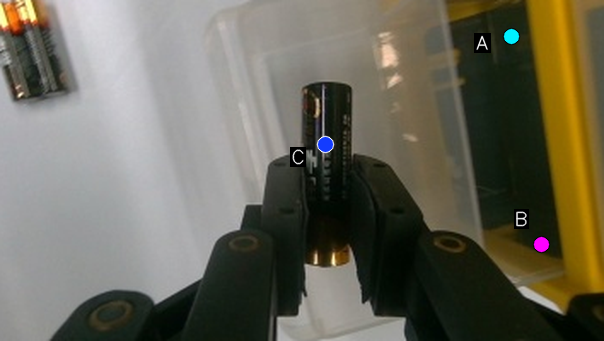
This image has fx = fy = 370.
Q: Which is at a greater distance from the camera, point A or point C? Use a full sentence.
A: Between point C and point A, the one that lies farther from the camera is point A.
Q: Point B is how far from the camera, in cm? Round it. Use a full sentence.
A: Judging by eye, point B is 16 cm from the camera.
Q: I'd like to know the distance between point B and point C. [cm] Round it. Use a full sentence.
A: The 3D distance between point B and point C comes to 12 cm.
